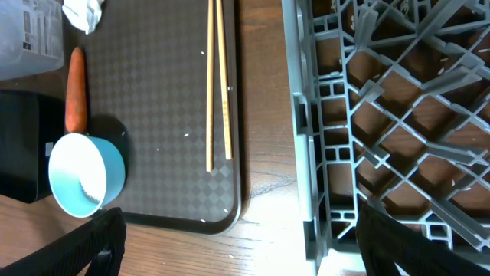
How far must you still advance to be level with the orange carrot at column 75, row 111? Still 11.4 in.
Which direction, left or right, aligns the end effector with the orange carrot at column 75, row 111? The answer is left.
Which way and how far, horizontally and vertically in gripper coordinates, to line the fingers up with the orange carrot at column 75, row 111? Shift 10.3 in to the left and 2.0 in down.
